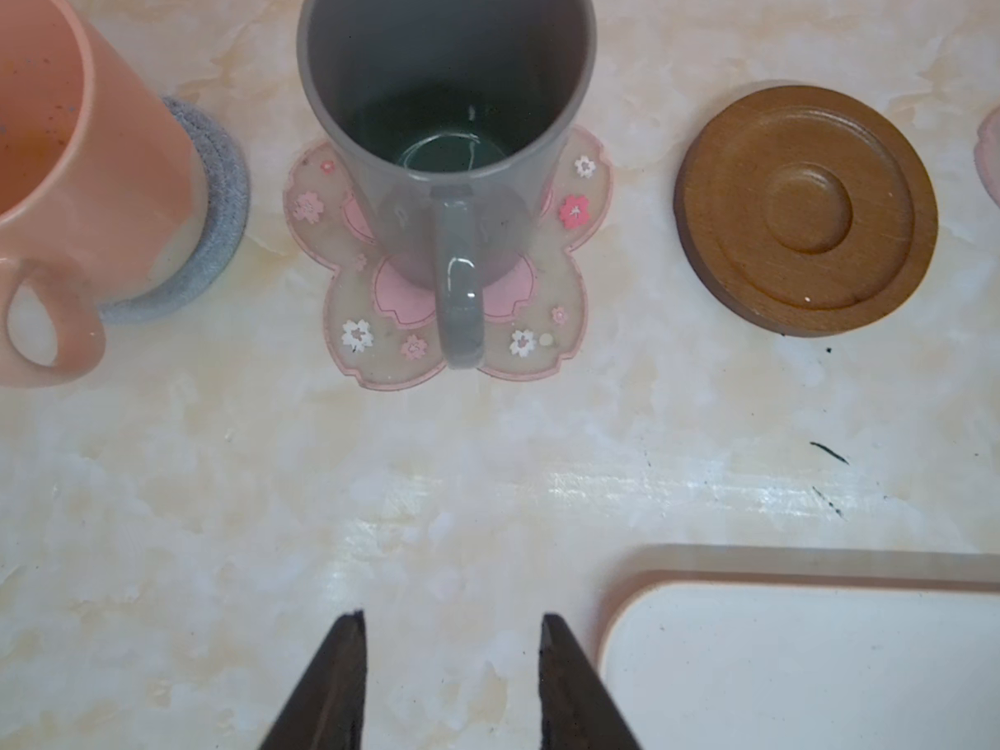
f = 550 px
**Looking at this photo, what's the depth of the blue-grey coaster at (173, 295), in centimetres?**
Maybe 25.1 centimetres.

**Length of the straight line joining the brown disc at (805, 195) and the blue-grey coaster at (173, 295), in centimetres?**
Somewhere around 29.0 centimetres.

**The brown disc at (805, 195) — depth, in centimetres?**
Around 25.1 centimetres.

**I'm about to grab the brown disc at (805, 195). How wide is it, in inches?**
I'd put it at 4.4 inches.

